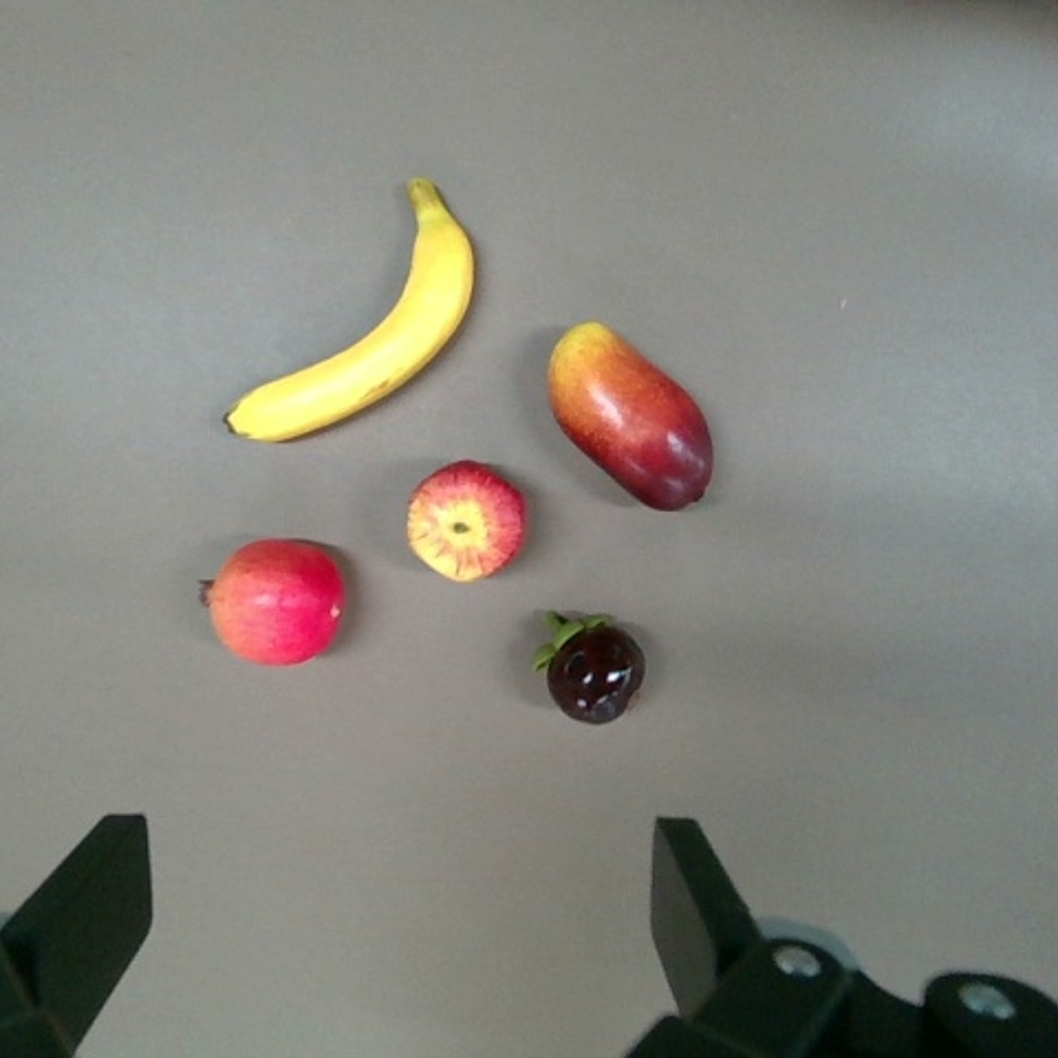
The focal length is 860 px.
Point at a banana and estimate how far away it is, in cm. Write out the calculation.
Position in the image: (371, 351)
Edges: (289, 439), (460, 223)
Apparent size = √((460 - 289)² + (439 - 223)²) = 275 px
Real size ≈ 16.3 cm
Depth = focal length × real size / apparent size = 860 × 16.3 / 275 = 51.0 cm
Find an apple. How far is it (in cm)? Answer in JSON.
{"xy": [468, 523], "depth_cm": 48.1}
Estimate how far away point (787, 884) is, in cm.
55.8
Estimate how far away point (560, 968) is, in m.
0.578
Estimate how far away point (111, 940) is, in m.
0.136
